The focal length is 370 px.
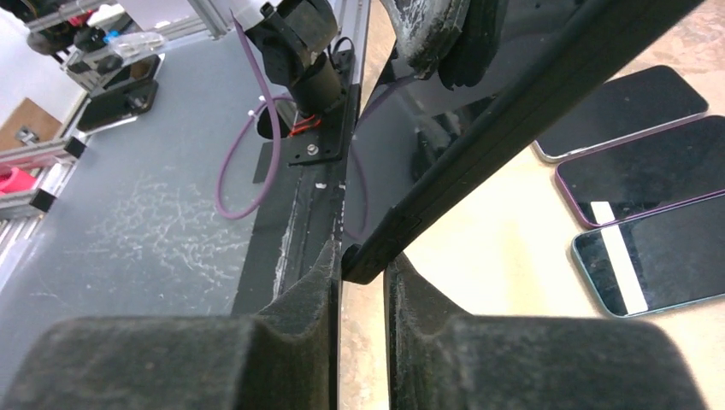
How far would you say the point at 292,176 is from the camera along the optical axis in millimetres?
444

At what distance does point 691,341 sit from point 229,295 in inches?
15.26

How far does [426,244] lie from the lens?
1.148 ft

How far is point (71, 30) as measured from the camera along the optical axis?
1250 mm

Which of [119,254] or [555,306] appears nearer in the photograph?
[555,306]

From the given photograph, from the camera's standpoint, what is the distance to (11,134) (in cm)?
217.2

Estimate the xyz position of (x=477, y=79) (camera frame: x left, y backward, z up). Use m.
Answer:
(-0.022, -0.075, 0.027)

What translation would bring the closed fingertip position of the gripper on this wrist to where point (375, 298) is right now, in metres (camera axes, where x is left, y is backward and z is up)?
(-0.007, -0.183, -0.063)

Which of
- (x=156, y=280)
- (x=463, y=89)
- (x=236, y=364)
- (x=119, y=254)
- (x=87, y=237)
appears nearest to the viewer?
(x=236, y=364)

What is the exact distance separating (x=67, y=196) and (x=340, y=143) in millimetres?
474

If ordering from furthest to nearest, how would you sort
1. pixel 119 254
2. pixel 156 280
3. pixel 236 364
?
1. pixel 119 254
2. pixel 156 280
3. pixel 236 364

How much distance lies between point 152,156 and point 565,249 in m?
0.57

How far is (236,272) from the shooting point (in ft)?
1.30

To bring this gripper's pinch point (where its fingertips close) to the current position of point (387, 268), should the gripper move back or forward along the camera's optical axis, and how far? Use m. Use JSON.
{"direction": "back", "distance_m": 0.034}

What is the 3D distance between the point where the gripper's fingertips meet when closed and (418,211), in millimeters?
61

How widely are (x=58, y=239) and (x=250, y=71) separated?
37.8cm

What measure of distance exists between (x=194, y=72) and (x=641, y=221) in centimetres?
68.9

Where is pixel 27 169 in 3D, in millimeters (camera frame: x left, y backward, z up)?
(620, -666, 76)

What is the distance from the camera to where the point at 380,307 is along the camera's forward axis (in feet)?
1.09

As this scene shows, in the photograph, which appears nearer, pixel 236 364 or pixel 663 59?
pixel 236 364

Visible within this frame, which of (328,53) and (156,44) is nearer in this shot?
(328,53)

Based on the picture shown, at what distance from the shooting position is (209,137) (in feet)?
1.76

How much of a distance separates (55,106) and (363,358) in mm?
3017

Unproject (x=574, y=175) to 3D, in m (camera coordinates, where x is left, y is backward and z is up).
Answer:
(-0.182, -0.329, 0.032)

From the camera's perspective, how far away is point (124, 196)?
535 mm

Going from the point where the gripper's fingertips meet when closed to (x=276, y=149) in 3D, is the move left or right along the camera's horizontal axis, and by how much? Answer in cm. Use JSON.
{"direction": "left", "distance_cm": 9.9}

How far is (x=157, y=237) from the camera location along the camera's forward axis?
1.523 ft
